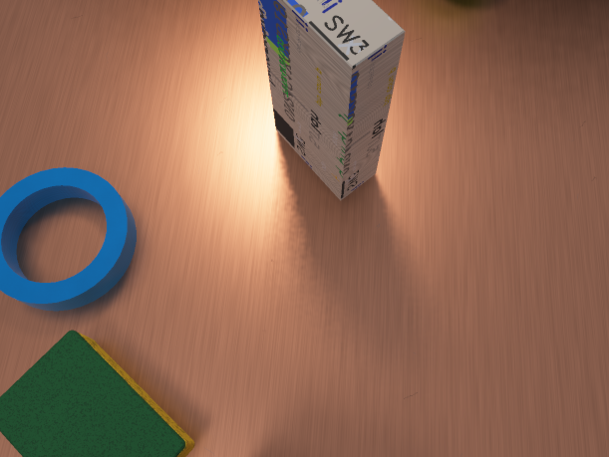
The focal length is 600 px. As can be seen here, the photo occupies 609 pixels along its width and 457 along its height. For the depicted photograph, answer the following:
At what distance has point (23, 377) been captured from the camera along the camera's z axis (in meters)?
0.400

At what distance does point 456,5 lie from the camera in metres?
0.541

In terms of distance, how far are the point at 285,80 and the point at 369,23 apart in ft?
0.324

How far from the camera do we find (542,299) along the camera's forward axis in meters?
0.447

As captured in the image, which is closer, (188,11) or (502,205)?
(502,205)

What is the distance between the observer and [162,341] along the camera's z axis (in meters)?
0.444

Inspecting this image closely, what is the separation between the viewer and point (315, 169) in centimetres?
47.9

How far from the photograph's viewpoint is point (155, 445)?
0.384 metres

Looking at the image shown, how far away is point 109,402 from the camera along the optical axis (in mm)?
394

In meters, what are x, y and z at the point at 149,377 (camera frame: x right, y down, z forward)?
(-0.110, 0.106, 0.435)

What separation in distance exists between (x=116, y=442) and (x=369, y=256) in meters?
0.216

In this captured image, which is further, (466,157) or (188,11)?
(188,11)

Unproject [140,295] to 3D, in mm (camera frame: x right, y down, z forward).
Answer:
(-123, 50, 456)

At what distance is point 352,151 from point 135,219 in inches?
7.31

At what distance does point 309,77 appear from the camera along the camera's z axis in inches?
14.29

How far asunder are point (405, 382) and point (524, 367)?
0.289ft

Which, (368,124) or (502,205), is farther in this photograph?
(502,205)
